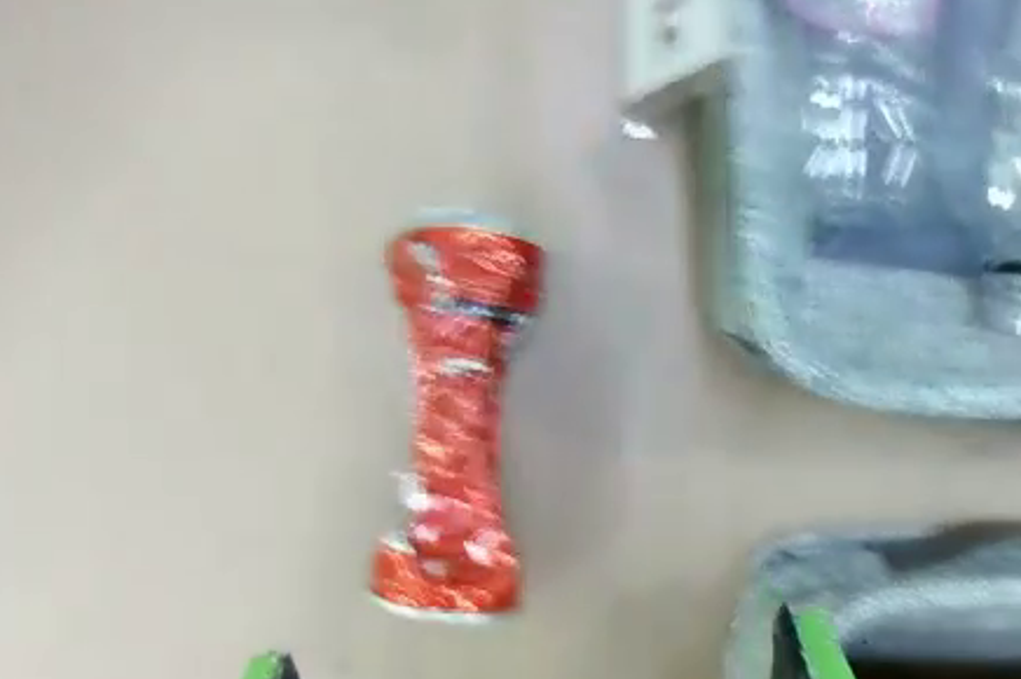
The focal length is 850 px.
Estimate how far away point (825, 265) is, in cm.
27.3
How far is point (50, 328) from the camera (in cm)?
30.9
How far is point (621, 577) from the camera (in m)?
0.298
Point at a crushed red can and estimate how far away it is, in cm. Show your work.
Location: (467, 279)
Endpoints: (447, 619), (467, 217)
Size in the image = √((467 - 447)² + (619 - 217)²) = 402 px
Actual size ≈ 12.1 cm
Depth = focal length × actual size / size in the image = 850 × 12.1 / 402 = 25.6 cm
